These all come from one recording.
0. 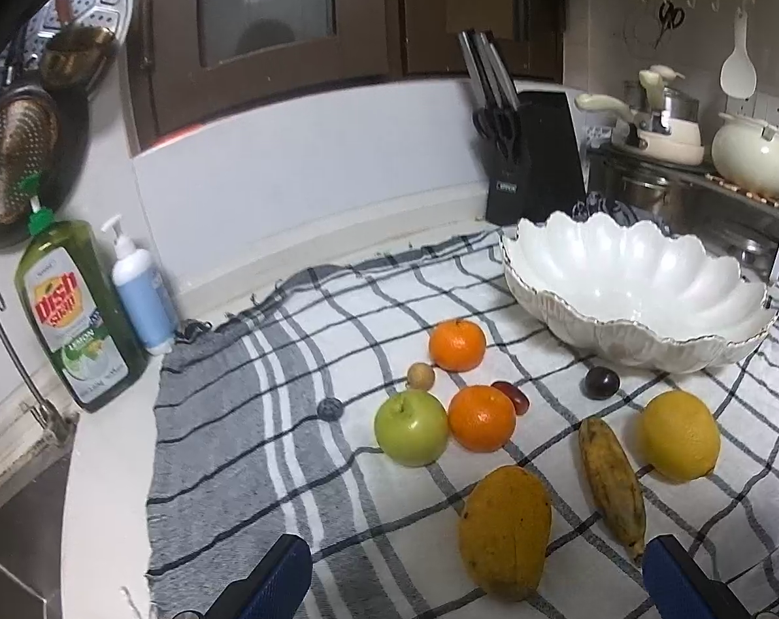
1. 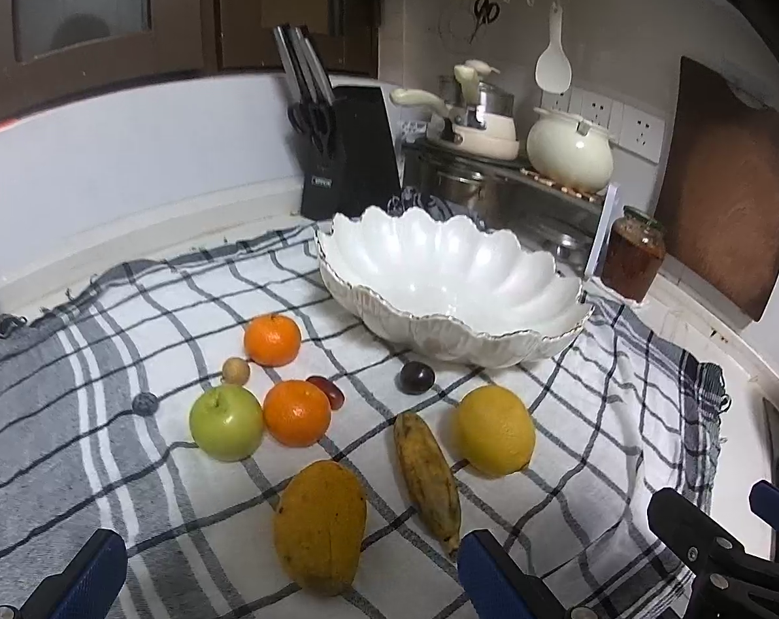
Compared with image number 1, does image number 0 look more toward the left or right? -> left
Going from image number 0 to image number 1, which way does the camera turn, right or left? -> right
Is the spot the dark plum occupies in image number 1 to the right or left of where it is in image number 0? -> left
